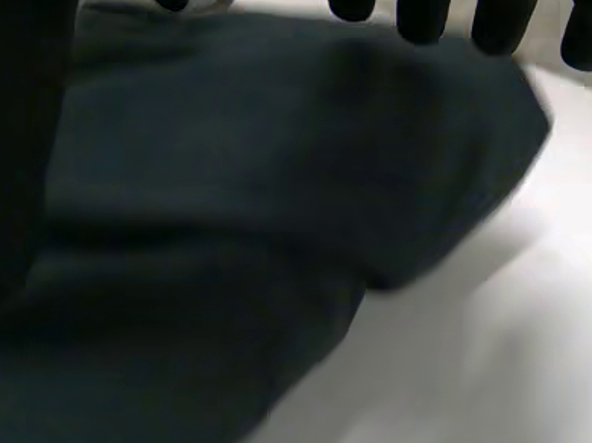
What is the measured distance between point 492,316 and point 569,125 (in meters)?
0.277

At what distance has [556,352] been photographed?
220 mm

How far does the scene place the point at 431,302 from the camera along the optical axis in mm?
235

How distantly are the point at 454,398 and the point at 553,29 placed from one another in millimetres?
504

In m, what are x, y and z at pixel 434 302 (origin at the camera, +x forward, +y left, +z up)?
(0.236, -0.055, -0.032)

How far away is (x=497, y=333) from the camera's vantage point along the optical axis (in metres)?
0.225

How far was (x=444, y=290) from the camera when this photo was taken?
24.2 centimetres

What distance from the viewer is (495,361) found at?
21.1cm

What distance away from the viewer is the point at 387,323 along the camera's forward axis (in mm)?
221

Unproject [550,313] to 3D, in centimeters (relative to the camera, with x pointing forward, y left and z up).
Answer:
(24.0, -10.4, -3.8)

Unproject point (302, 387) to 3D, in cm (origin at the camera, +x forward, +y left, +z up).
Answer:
(18.8, -0.2, -5.3)

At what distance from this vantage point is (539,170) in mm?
362

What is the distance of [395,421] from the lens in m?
0.182

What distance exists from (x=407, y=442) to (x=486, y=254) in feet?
0.397

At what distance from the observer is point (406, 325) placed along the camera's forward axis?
0.221 meters

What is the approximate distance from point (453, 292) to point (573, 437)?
0.074m

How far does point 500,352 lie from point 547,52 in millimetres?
471
